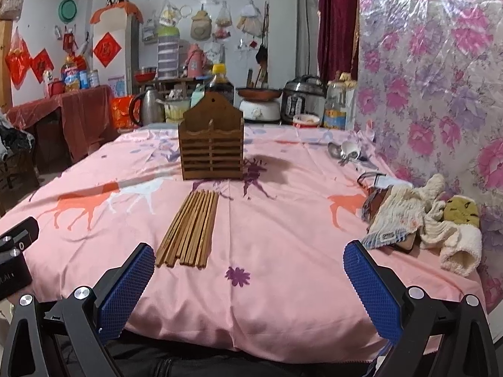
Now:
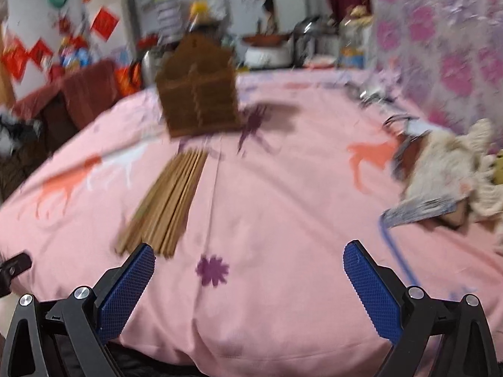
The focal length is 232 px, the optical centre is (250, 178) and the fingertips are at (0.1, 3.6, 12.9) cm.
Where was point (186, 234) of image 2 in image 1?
[212, 253]
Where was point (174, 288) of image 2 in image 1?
[210, 288]
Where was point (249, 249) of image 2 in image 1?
[262, 264]
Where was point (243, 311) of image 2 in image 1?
[264, 300]
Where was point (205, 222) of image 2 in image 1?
[227, 245]
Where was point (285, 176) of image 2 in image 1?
[282, 216]
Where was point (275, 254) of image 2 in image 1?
[280, 267]
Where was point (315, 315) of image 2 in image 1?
[312, 302]
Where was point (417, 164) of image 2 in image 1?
[380, 209]
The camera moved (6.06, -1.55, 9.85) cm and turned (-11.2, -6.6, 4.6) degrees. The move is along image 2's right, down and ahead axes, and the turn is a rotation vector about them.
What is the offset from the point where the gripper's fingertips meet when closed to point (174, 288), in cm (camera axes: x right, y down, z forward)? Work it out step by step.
In image 1: (210, 288)
Lens distortion: too large to triangulate
Depth by eye ≈ 18.5 cm
Right of the camera ≈ -6.9 cm
Down from the camera ≈ 10.0 cm
From the fingertips = (right, down, depth) - fingertips = (-6.9, 10.0, 18.5) - (0.1, 3.6, 12.9) = (-7.0, 6.4, 5.6) cm
If I closed now, would that point be between the fingertips? no
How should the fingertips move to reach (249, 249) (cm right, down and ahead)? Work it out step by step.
In image 1: (262, 264)
Lens distortion: small
Corrected for the turn = (262, 264) rotated by (11.2, 6.6, -4.6) degrees = (293, 214)
Disparity in x = 293 - 249 = 44 px
Pixels from centre = 293 - 250 = 43 px
Depth = (focal length * move right - pixels from centre * move ahead) / disparity = (232 * 6.06 - 43 * 9.85) / 44 = (1405.92 - 423.55) / 44 = 982.37 / 44 = 22.3 cm
Right of the camera ≈ 0.0 cm
Down from the camera ≈ 7.1 cm
From the fingertips = (right, down, depth) - fingertips = (0.0, 7.1, 22.3) - (0.1, 3.6, 12.9) = (-0.1, 3.5, 9.4) cm
If I closed now, would that point be between the fingertips? no
